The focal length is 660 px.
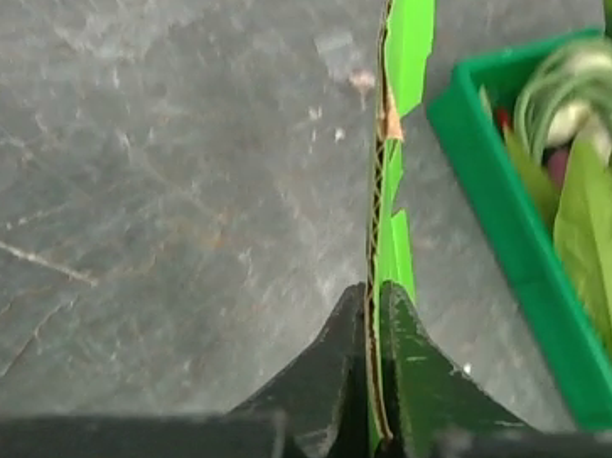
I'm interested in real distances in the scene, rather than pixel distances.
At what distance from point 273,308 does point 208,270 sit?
0.05 m

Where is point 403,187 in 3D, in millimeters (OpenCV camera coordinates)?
(77, -33, 516)

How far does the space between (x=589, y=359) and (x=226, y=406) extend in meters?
0.28

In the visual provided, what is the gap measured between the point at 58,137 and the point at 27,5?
84 mm

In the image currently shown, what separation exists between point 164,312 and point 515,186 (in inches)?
10.61

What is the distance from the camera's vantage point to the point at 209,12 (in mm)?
471

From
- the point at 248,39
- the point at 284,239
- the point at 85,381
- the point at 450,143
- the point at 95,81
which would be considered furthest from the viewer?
the point at 450,143

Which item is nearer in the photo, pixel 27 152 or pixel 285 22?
pixel 27 152

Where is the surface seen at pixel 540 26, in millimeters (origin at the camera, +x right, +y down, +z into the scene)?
(254, -221, 687)

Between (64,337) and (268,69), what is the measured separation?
232mm

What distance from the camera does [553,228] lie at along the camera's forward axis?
484 millimetres

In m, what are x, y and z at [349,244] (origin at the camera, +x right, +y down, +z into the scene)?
(0.032, 0.011, 0.475)

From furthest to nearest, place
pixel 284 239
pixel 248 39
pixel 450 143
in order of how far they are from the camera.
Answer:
pixel 450 143
pixel 248 39
pixel 284 239

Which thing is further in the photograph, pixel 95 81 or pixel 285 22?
pixel 285 22

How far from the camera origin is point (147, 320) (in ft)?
1.27

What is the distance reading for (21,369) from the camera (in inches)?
13.81

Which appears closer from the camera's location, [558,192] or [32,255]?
[32,255]

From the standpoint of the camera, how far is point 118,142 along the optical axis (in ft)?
1.35

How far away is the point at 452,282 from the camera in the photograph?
20.29 inches

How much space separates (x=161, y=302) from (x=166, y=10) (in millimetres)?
199

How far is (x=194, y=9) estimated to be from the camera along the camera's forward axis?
46.6 centimetres

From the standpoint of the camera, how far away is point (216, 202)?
17.00 inches

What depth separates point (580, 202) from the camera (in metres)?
0.46
